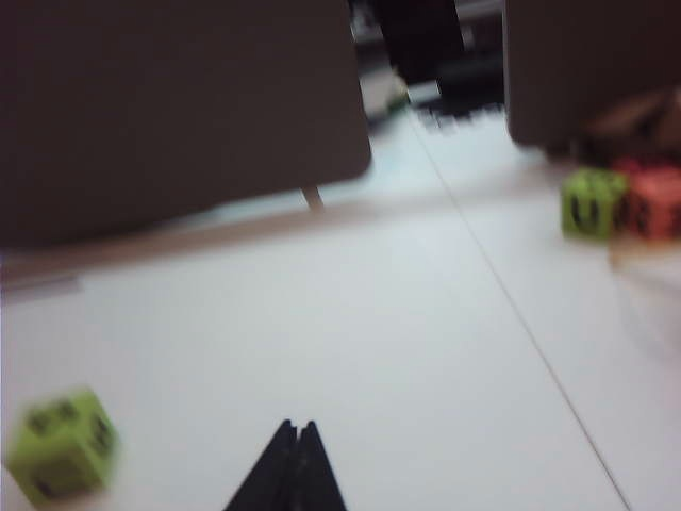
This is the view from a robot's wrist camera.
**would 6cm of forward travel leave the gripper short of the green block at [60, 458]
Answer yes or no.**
Yes.

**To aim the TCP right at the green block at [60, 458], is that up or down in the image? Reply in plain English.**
Move down in the image.

